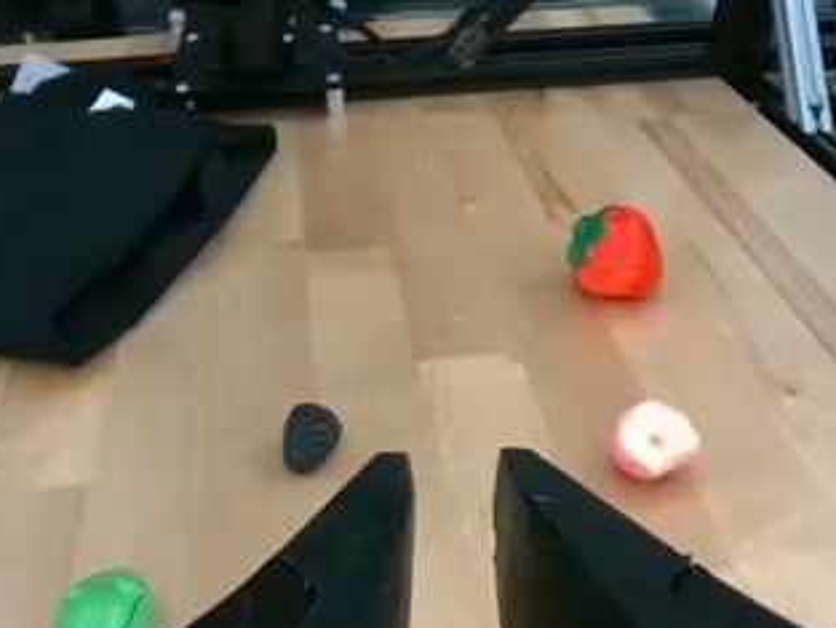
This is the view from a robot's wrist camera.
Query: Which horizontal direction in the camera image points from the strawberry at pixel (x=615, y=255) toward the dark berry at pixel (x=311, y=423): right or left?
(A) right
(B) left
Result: (B) left
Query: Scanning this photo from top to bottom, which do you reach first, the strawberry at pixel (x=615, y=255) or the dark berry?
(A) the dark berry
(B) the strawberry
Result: (B) the strawberry
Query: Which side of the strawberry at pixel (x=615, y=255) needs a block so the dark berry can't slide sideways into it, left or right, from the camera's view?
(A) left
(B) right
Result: (A) left
